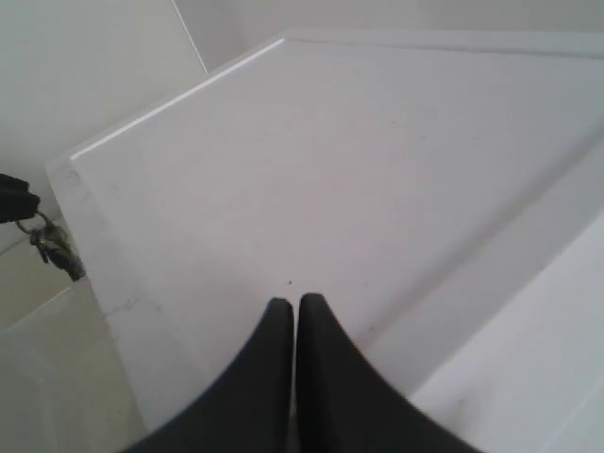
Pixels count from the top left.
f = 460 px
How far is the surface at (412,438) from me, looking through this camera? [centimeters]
6.2 cm
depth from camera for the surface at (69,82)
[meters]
0.731 m
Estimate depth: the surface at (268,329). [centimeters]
9.7 cm
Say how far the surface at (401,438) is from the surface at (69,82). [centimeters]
79.9 cm
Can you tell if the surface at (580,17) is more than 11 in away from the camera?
yes
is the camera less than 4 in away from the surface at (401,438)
yes
